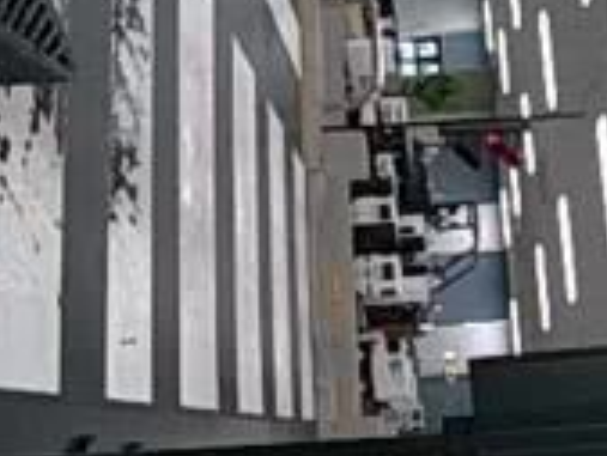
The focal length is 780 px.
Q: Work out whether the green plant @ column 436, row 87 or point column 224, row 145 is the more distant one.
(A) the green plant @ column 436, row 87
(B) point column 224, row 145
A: A
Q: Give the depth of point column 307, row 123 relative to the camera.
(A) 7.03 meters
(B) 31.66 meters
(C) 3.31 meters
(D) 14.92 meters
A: A
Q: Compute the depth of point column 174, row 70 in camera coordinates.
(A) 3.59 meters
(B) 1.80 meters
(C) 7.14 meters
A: A
